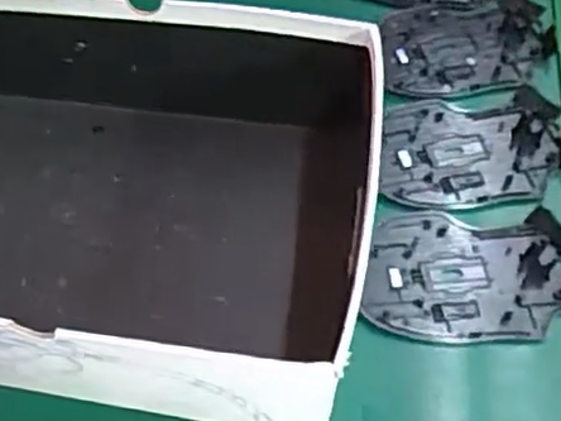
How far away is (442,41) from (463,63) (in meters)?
0.024

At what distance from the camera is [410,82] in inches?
20.31

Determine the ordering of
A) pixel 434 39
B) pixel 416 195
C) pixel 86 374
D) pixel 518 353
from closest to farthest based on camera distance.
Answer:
pixel 86 374, pixel 518 353, pixel 416 195, pixel 434 39

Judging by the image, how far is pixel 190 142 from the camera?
1.595 ft

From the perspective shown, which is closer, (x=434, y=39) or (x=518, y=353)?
(x=518, y=353)

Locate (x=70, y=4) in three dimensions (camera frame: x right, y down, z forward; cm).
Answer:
(-11.4, -11.2, 43.7)

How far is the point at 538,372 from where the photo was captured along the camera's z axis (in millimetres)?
414

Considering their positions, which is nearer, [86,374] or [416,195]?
[86,374]

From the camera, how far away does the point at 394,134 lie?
0.492m

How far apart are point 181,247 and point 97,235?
0.047 metres

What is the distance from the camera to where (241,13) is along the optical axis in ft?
1.404

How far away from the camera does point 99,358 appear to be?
34.1 cm

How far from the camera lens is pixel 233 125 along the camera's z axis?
487mm

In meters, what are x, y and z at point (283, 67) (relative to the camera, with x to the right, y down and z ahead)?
(0.001, -0.078, 0.450)

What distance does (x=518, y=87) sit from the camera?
0.507m

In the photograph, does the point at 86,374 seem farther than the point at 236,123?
No

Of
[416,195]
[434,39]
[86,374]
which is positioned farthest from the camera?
[434,39]

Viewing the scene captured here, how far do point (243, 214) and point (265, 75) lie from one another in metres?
0.078

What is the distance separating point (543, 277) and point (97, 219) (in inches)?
9.42

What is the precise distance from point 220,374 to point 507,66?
291 mm

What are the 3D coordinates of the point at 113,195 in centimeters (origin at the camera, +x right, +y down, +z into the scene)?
(-9.5, -0.9, 46.1)

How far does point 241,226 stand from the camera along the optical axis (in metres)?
0.450

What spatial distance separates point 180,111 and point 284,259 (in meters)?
0.116
